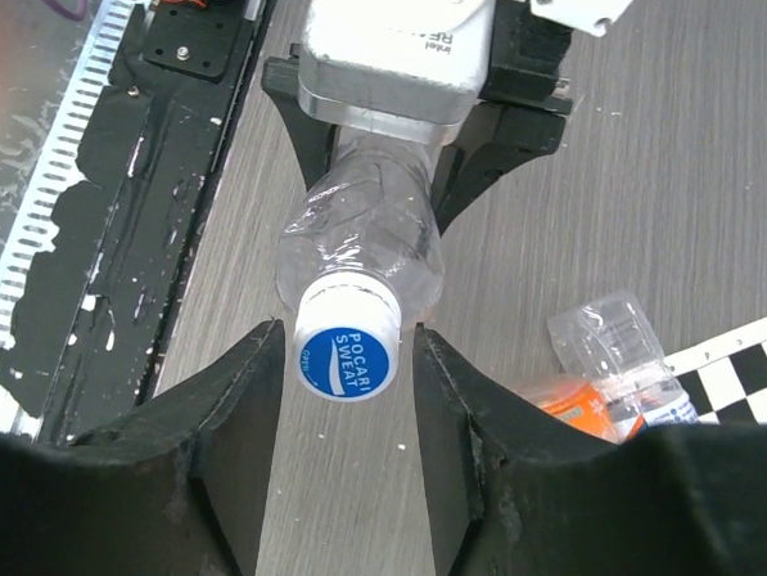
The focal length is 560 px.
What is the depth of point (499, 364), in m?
0.452
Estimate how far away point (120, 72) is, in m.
0.461
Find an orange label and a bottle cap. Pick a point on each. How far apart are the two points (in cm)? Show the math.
Orange label: at (578, 409), depth ~ 37.8 cm
Bottle cap: at (347, 332), depth ~ 14.8 cm
Difference in the image plane ~ 17.2 cm
Depth difference = 37.8 - 14.8 = 23.0 cm
Distance = sqrt(difference in the image plane**2 + depth difference**2) = sqrt(17.2**2 + 23.0**2) = 28.7 cm
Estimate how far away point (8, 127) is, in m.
0.437
